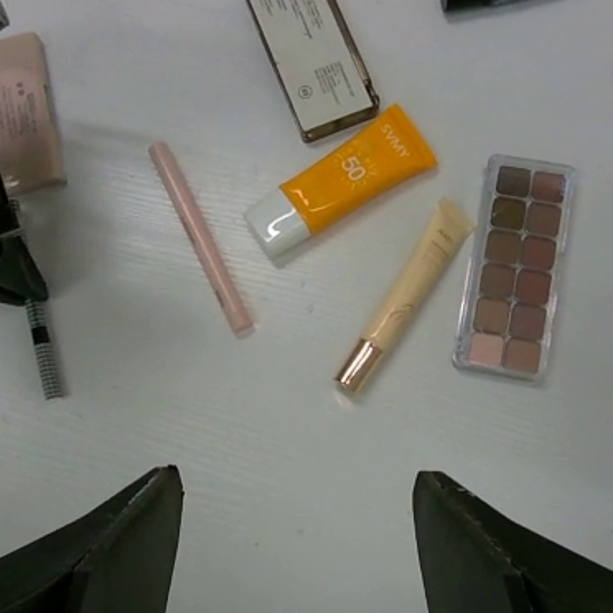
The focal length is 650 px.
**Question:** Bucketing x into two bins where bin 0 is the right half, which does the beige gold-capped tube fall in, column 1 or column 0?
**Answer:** Column 0

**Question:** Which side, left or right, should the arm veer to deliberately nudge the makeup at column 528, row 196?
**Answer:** Right

